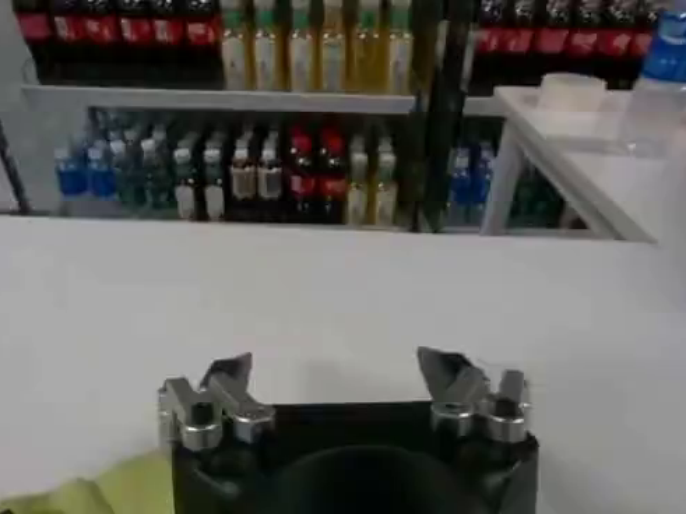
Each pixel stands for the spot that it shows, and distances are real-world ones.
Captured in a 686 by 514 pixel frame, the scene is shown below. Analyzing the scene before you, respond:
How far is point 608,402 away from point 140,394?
261 mm

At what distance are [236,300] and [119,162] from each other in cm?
94.8

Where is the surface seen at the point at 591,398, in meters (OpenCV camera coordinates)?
(0.140, 0.080, 0.262)

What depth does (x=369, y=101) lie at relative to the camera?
3.368 feet

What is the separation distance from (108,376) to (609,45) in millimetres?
1154

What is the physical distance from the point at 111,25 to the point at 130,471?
3.386 ft

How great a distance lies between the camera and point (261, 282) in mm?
339

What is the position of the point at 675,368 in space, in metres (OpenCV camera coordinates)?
(0.204, 0.068, 0.286)

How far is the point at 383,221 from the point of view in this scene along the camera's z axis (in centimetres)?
120.3

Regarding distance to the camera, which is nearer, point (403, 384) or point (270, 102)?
point (403, 384)

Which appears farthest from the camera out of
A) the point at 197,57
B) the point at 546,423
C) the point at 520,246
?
the point at 197,57

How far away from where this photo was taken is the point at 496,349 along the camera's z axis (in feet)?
0.959

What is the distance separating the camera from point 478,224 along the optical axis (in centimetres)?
121.1

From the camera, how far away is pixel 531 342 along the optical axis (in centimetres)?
29.9

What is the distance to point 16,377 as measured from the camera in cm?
25.4

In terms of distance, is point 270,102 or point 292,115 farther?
point 292,115

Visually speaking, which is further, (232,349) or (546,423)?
(232,349)

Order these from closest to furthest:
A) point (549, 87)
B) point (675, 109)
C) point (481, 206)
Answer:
point (675, 109) < point (549, 87) < point (481, 206)

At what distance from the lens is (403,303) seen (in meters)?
0.326

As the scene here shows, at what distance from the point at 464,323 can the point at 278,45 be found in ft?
2.874

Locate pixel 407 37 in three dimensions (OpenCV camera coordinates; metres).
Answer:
(0.136, -0.468, 0.995)

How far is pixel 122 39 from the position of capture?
976 millimetres

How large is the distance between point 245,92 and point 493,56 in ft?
1.802
